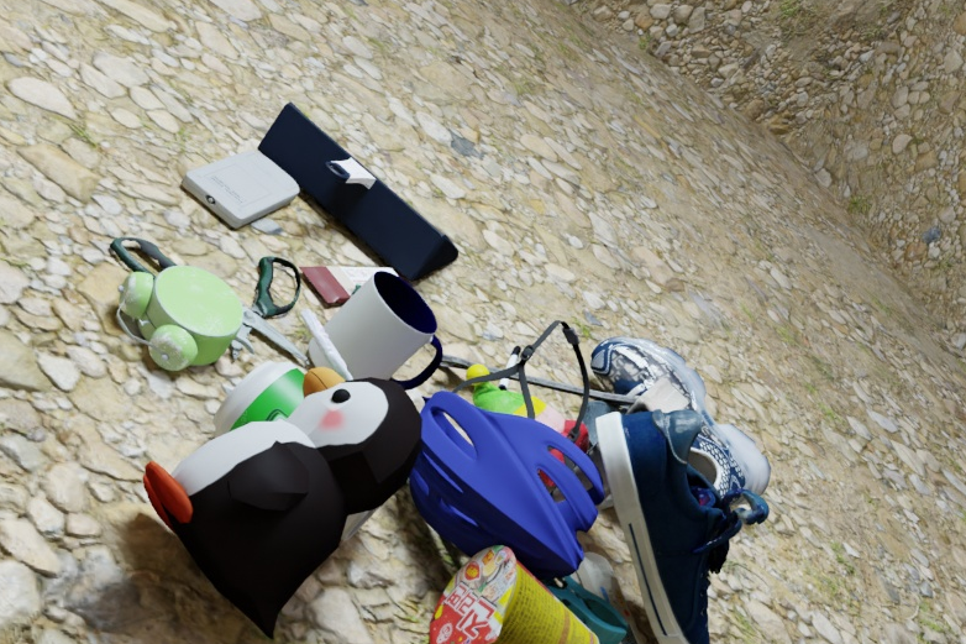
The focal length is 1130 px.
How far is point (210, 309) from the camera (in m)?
1.065
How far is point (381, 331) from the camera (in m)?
1.039
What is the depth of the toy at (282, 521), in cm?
79.1
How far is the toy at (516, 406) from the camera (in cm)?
116.4
